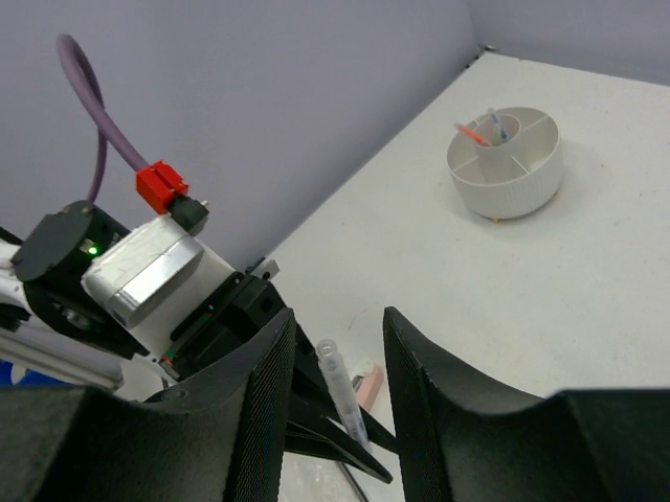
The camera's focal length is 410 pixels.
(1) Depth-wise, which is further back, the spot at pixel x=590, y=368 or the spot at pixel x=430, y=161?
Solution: spot at pixel x=430, y=161
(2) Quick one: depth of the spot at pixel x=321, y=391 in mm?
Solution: 217
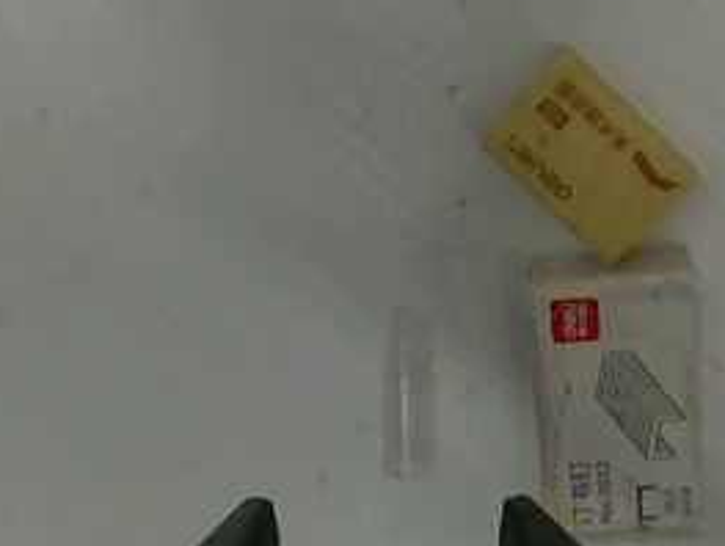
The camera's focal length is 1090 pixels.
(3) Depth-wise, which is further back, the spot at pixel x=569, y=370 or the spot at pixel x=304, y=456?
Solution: spot at pixel x=304, y=456
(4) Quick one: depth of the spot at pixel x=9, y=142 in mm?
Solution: 222
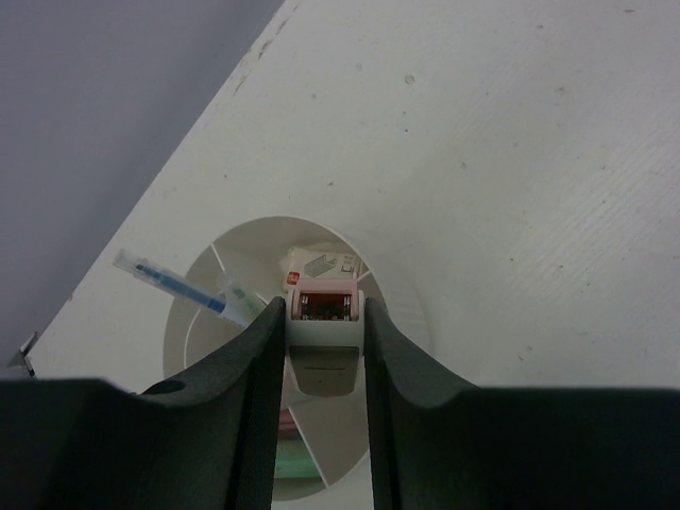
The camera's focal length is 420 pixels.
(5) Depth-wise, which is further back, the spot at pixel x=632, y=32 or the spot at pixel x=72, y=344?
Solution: spot at pixel x=72, y=344
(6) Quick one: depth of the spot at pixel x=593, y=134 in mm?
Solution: 250
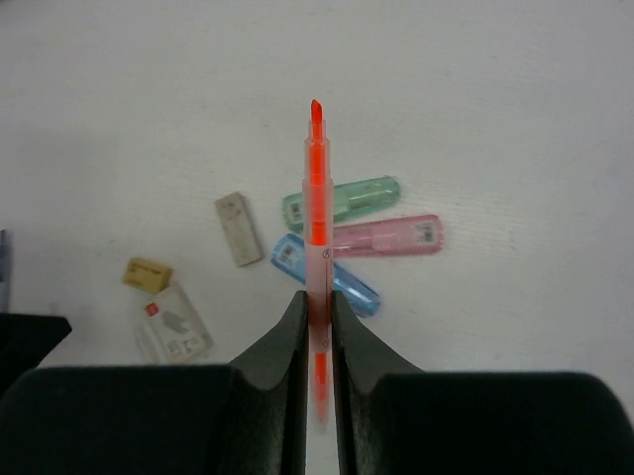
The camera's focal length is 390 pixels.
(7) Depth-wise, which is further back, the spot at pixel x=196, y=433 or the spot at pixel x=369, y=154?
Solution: spot at pixel x=369, y=154
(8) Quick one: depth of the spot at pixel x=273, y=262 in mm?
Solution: 284
